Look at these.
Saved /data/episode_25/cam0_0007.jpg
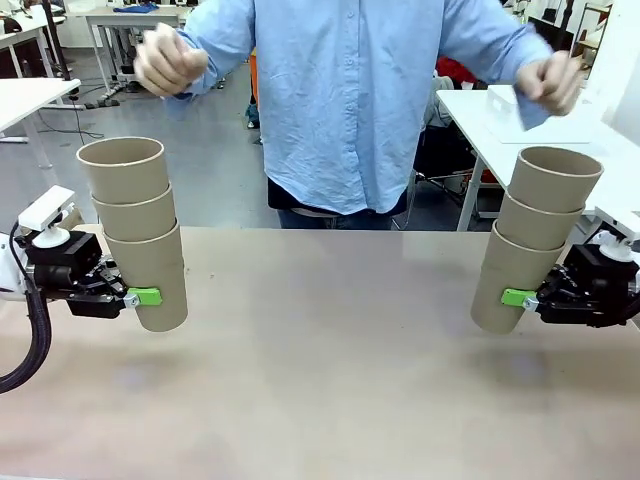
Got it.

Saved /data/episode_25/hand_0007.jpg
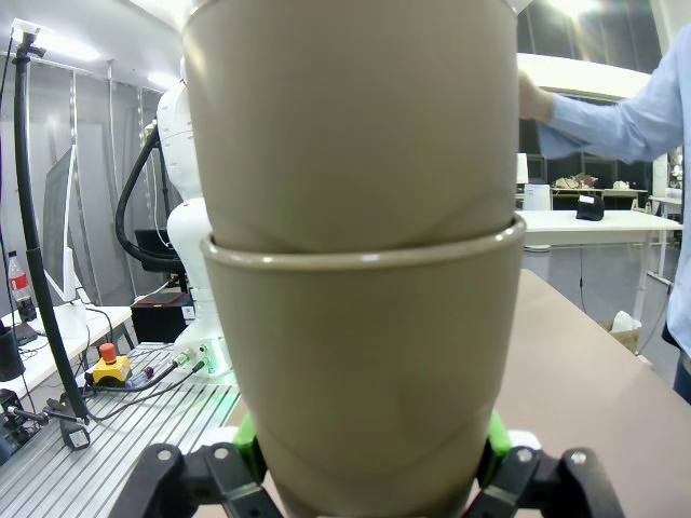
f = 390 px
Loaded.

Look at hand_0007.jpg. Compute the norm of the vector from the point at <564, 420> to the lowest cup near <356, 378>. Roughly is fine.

approx. 43 centimetres

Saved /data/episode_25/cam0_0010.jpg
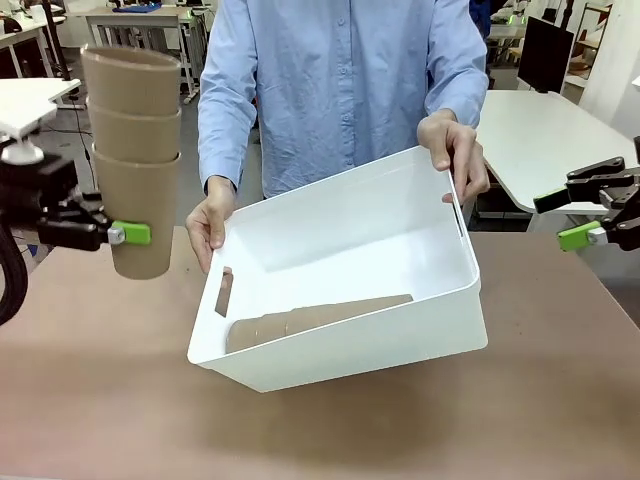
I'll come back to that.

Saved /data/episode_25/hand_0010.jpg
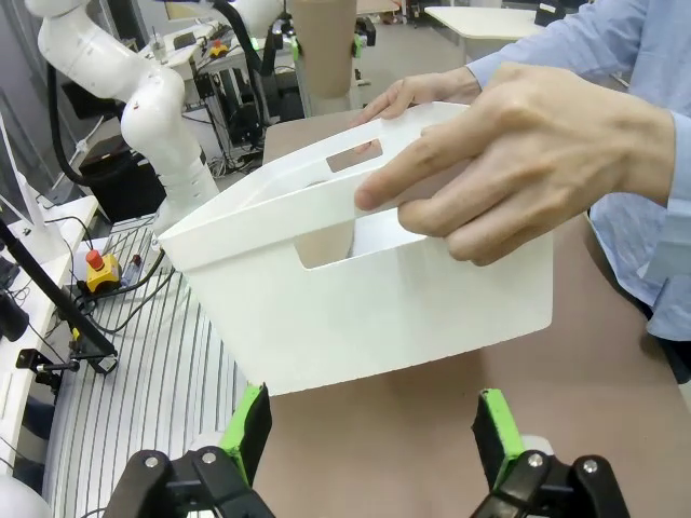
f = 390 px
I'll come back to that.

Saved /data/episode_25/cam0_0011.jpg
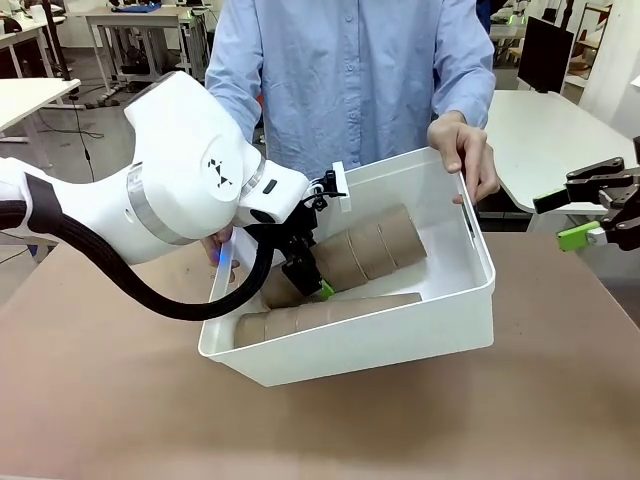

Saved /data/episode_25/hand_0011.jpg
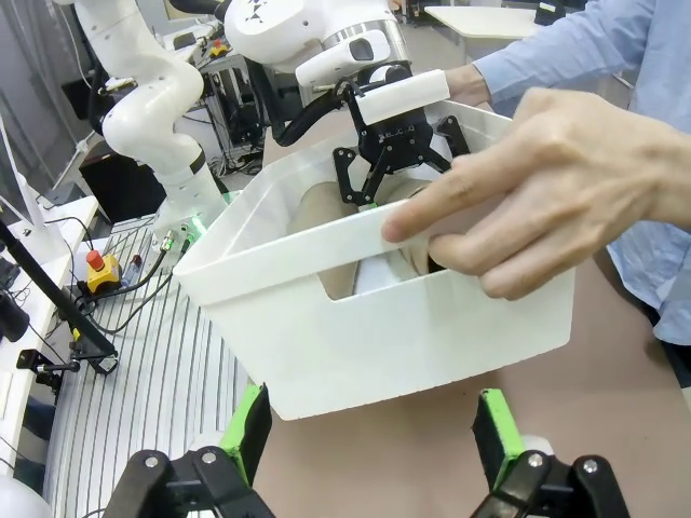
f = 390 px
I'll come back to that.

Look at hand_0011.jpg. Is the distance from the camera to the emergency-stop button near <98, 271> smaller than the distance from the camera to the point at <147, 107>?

nope

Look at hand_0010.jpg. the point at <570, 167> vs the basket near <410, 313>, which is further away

the basket near <410, 313>

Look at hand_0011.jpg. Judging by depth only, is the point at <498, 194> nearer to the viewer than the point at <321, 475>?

yep

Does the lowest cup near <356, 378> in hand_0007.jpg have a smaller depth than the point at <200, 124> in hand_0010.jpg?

yep

